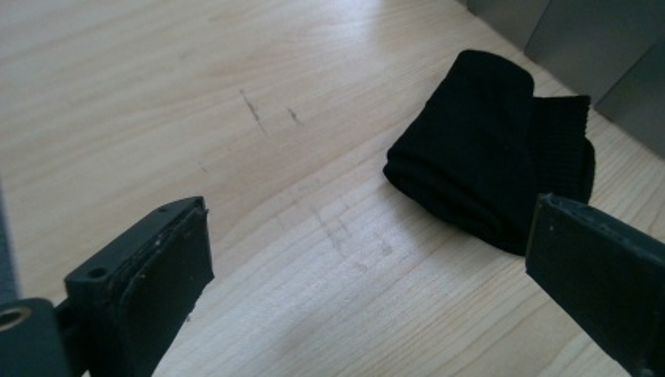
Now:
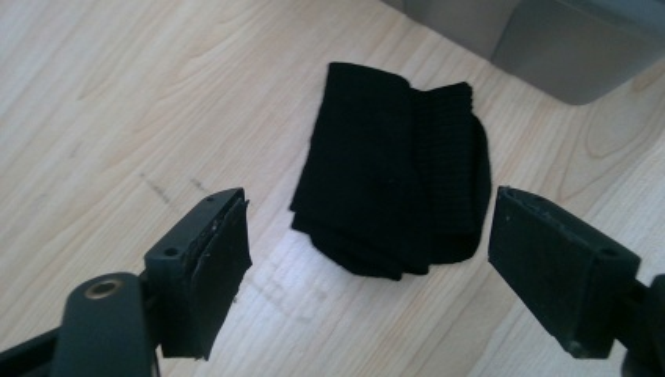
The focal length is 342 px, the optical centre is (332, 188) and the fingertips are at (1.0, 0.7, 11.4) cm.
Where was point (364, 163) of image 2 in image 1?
[480, 128]
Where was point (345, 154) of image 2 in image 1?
[464, 116]
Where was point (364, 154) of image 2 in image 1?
[482, 122]
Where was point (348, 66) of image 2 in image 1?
[481, 54]
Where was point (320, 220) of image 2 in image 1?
[428, 159]
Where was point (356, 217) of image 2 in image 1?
[466, 167]
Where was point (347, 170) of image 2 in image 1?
[463, 129]
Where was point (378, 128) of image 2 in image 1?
[500, 105]
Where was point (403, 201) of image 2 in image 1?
[515, 168]
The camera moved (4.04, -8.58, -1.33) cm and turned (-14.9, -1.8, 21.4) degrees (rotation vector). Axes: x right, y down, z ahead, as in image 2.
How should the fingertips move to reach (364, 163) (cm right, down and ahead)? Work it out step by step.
Same point in image 1: (480, 128)
Lens distortion: small
Without the rotation = (480, 128) rotated by (14.9, 1.8, -21.4) degrees = (456, -31)
Disparity in y = -31 - 163 = -194 px
Pixels from centre = -31 - 188 = -219 px
Depth = (focal length * move down - pixels from centre * move ahead) / disparity = (342 * (-8.58) - (-219) * (-1.33)) / (-194) = (-2934.36 - 291.27) / (-194) = -3225.63 / (-194) = 16.6 cm
Right of the camera = (x - centre x) * depth / focal length = (364 - 332) * 16.6 / 342 = 1.6 cm
Down from the camera = (y - centre y) * depth / focal length = (163 - 188) * 16.6 / 342 = -1.2 cm
From the fingertips = (right, down, depth) - fingertips = (1.6, -1.2, 16.6) - (1.0, 0.7, 11.4) = (0.6, -1.9, 5.2) cm
Between the fingers? no
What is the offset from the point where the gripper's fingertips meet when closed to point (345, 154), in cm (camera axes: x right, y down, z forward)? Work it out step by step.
Same point in image 1: (464, 116)
Lens distortion: small
Without the rotation = (464, 116) rotated by (14.9, 1.8, -21.4) degrees = (435, -38)
Disparity in y = -38 - 154 = -192 px
Pixels from centre = -38 - 188 = -226 px
Depth = (focal length * move down - pixels from centre * move ahead) / disparity = (342 * (-8.58) - (-226) * (-1.33)) / (-192) = (-2934.36 - 300.58) / (-192) = -3234.94 / (-192) = 16.8 cm
Right of the camera = (x - centre x) * depth / focal length = (345 - 332) * 16.8 / 342 = 0.6 cm
Down from the camera = (y - centre y) * depth / focal length = (154 - 188) * 16.8 / 342 = -1.7 cm
From the fingertips = (right, down, depth) - fingertips = (0.6, -1.7, 16.8) - (1.0, 0.7, 11.4) = (-0.4, -2.4, 5.4) cm
Between the fingers? no
